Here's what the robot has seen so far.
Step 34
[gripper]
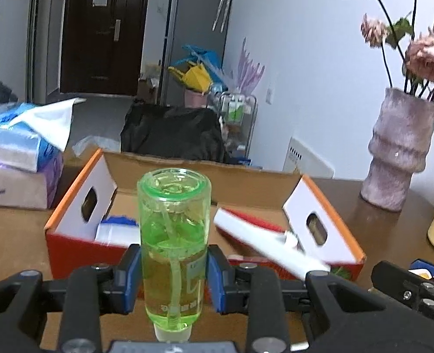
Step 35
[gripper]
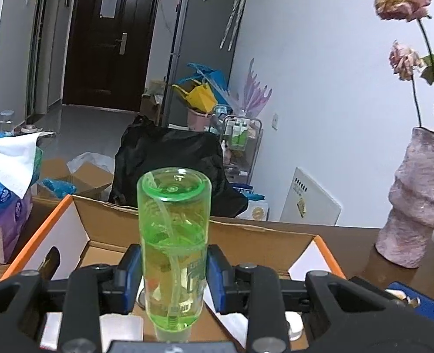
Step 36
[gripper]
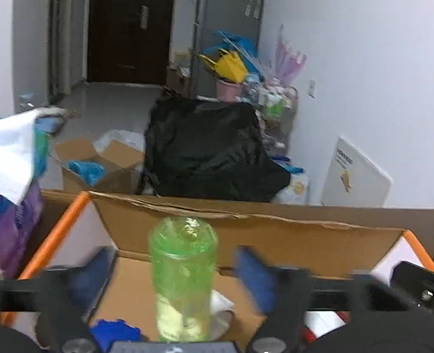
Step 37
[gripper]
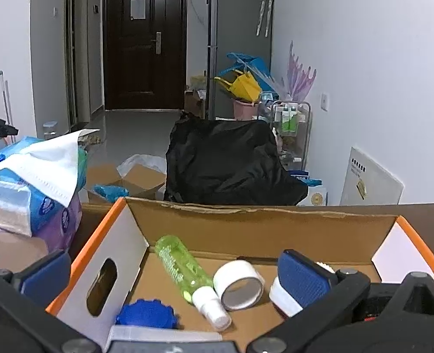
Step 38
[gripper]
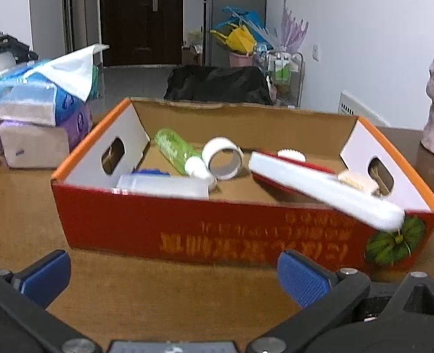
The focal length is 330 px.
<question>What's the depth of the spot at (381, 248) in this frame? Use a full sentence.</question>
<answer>In camera coordinates, the spot at (381, 248) has a depth of 248 millimeters.</answer>
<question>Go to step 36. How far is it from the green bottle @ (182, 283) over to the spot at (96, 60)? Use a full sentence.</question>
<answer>The real-world distance between the green bottle @ (182, 283) and the spot at (96, 60) is approximately 4571 millimeters.</answer>
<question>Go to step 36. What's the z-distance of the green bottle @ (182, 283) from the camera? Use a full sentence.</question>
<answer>The depth of the green bottle @ (182, 283) is 129 millimeters.</answer>
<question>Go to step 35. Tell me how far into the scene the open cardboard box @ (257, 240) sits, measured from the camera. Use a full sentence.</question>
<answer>Measured from the camera, the open cardboard box @ (257, 240) is 416 millimeters away.</answer>
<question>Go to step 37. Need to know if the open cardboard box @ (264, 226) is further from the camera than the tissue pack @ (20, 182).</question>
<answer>yes</answer>
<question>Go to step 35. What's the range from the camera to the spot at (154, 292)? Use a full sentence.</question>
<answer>From the lens, the spot at (154, 292) is about 136 millimeters away.</answer>
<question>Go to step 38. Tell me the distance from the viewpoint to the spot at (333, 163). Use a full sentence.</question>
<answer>The spot at (333, 163) lies at roughly 445 millimeters from the camera.</answer>
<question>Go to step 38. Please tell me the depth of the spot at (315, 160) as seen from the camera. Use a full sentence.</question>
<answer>The spot at (315, 160) has a depth from the camera of 446 millimeters.</answer>
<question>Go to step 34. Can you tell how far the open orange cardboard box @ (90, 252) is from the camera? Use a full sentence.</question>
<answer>Along the camera's viewing axis, the open orange cardboard box @ (90, 252) is 277 millimeters out.</answer>
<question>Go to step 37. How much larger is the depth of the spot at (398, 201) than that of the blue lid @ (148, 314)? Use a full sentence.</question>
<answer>The extra depth of the spot at (398, 201) over the blue lid @ (148, 314) is 788 millimeters.</answer>
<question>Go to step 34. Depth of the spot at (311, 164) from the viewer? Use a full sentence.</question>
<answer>The distance from the camera to the spot at (311, 164) is 1418 millimeters.</answer>
